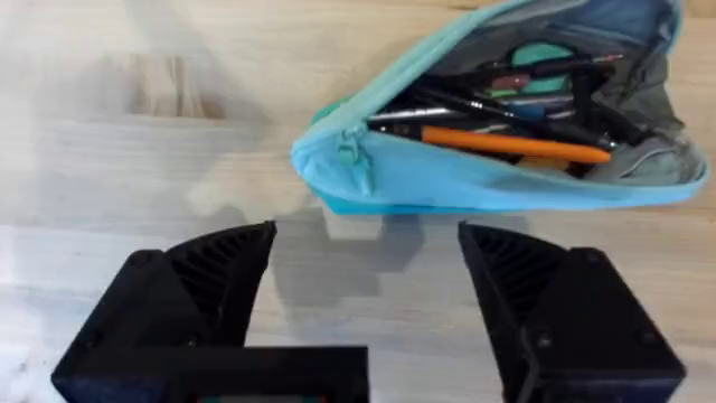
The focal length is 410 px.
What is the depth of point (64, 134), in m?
0.318
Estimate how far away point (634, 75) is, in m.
0.255
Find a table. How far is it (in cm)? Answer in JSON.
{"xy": [135, 134], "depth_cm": 31.4}
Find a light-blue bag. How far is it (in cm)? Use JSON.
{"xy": [492, 168], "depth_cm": 20.5}
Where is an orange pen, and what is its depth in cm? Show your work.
Position in the image: (515, 143)
Endpoints: (424, 134), (610, 157)
Size in pixels = √((610 − 424)² + (157 − 134)²) = 187 px
Physical size ≈ 11.3 cm
Depth = focal length × physical size / size in pixels = 410 × 11.3 / 187 = 24.8 cm
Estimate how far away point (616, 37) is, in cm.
23.8
